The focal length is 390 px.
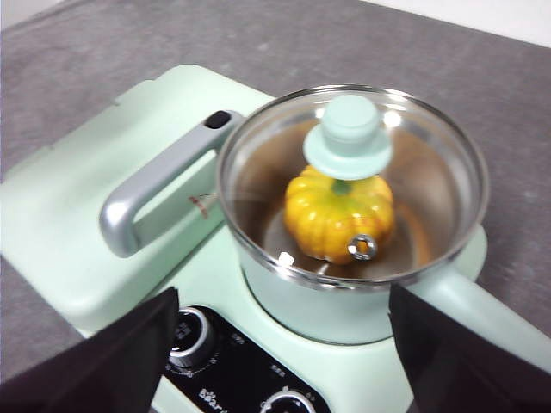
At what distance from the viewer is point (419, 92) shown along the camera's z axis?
19.73 inches

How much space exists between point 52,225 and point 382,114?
0.254 metres

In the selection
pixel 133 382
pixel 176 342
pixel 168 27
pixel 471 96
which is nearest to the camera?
pixel 133 382

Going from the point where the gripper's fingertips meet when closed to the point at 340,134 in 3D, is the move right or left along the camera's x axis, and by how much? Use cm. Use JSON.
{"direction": "right", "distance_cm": 2.9}

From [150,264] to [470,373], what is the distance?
23.6 centimetres

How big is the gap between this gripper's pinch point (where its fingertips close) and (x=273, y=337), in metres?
0.152

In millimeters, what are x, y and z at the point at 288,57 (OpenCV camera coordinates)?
(10, -219, 576)

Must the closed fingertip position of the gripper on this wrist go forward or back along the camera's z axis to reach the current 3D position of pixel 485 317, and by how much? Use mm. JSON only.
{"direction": "forward", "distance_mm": 77}

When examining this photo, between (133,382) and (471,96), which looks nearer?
(133,382)

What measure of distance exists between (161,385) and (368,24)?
1.918 ft

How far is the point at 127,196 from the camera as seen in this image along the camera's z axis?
0.840 ft

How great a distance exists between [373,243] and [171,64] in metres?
0.468

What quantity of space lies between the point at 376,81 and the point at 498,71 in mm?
160

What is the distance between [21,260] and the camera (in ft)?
0.903

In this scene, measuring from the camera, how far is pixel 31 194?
0.311 metres

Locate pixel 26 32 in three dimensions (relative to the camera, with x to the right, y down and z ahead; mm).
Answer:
(-449, -304, 679)

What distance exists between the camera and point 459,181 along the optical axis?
0.235 meters

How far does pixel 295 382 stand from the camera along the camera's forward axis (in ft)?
0.797

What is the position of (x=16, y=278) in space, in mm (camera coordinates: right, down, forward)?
(-249, 69, 365)

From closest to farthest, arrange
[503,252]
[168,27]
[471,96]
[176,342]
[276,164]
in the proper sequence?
[176,342], [276,164], [503,252], [471,96], [168,27]

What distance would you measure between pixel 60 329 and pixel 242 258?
8.06 inches

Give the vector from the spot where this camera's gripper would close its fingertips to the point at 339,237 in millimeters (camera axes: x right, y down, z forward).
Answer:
(38, -8, 138)

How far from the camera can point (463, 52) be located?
21.58 inches

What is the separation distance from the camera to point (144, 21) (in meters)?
0.671

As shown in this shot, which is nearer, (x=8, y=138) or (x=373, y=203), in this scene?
(x=373, y=203)

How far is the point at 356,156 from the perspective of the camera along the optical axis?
8.19 inches
